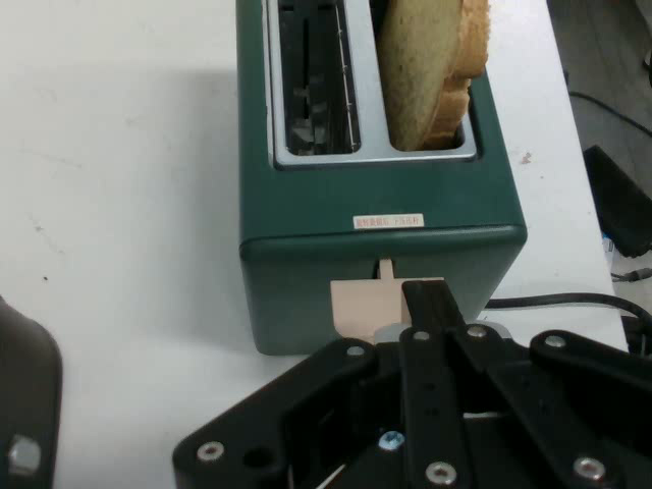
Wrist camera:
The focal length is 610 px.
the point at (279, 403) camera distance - 0.123 m
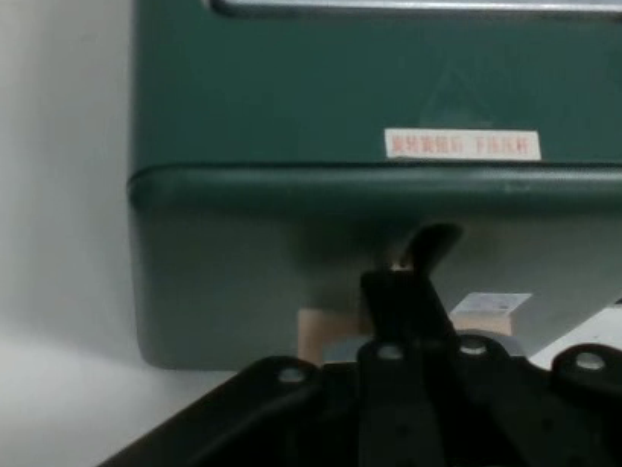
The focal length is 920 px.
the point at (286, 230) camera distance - 0.185 m
